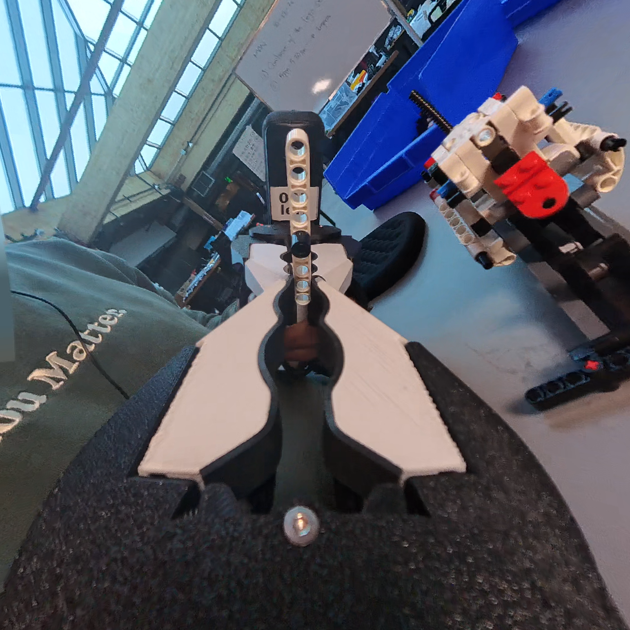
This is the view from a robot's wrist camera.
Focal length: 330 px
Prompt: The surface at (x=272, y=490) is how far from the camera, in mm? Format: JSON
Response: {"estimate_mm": 200}

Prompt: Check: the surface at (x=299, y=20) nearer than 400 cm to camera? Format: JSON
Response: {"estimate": true}

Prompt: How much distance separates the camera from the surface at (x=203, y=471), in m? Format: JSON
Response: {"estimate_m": 0.063}

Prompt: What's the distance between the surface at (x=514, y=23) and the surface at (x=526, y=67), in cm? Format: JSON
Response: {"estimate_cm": 22.0}

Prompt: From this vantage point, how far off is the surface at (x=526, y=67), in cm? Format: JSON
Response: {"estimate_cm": 42.7}

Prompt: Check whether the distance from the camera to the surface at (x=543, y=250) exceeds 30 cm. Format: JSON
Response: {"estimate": false}

